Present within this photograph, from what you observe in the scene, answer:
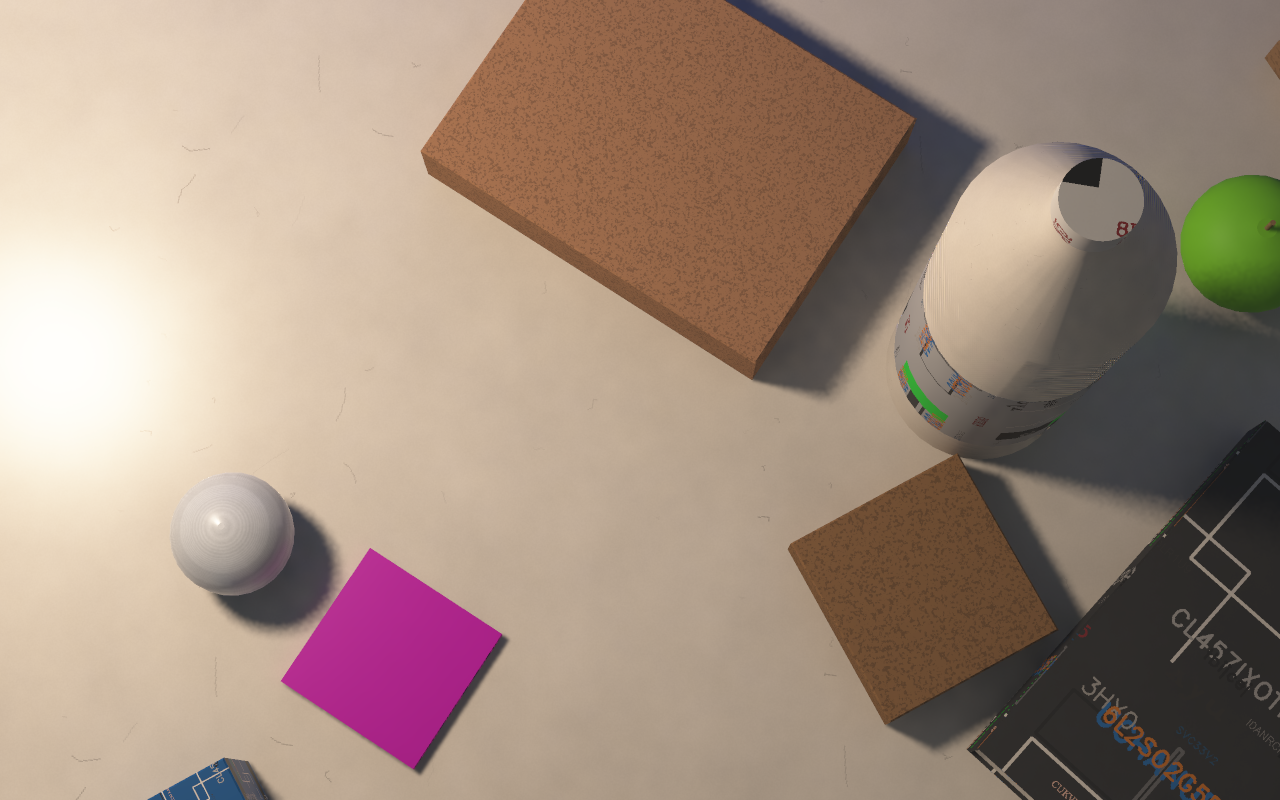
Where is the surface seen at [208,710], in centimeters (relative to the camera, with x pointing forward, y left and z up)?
(109.9, 20.1, -14.5)

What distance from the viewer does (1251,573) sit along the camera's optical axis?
1075mm

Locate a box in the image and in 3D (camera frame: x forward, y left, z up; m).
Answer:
(921, 588), at (1.083, -0.130, -0.087)

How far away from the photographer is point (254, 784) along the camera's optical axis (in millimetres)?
1074

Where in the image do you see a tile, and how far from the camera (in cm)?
[391,658], 109.7 cm

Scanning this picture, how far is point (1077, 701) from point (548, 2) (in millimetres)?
408

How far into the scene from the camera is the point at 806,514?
3.656 ft

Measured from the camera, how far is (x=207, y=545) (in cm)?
105.7

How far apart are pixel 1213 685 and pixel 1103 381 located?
6.11 inches

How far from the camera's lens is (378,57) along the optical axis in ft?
3.788

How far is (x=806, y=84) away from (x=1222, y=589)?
0.993 ft

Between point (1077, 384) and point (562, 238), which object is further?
point (562, 238)

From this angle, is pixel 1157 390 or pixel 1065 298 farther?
pixel 1157 390

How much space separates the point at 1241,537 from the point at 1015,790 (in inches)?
6.15

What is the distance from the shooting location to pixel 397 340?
44.48 inches

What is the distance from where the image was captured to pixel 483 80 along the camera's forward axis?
1109 millimetres

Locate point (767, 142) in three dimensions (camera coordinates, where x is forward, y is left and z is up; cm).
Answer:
(110.4, -6.0, 12.1)

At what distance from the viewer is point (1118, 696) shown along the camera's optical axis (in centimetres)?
106.5

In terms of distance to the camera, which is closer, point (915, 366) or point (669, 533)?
point (915, 366)
